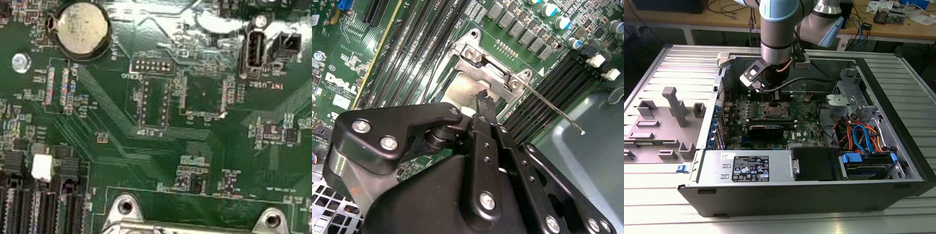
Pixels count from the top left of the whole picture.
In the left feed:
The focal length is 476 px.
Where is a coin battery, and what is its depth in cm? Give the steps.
Position in the image: (83, 28)
Edges: (68, 3), (94, 57)
Apparent span = sqrt((94 - 68)^2 + (57 - 3)^2) = 60 px
Actual span ≈ 2.3 cm
Distance from the camera = focal length * actual span / apparent span = 476 * 2.3 / 60 = 18.2 cm
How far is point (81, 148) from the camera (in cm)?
18.5
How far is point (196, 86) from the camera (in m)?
0.183
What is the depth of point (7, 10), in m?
0.187
